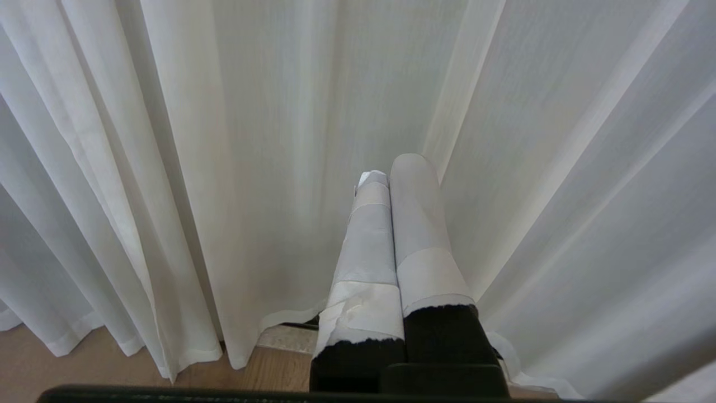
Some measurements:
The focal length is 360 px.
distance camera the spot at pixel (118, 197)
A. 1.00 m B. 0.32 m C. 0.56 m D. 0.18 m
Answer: C.
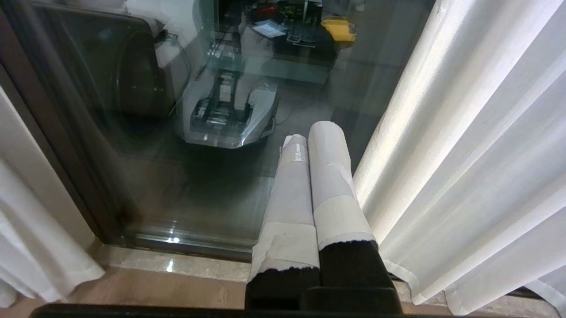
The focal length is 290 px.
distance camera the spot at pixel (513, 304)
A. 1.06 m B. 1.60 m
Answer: A.
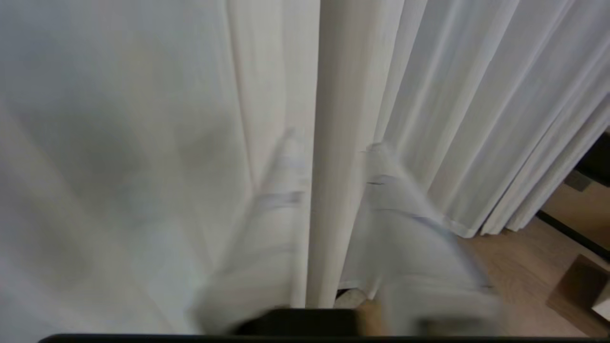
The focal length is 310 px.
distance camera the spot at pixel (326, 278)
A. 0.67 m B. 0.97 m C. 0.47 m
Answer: A.
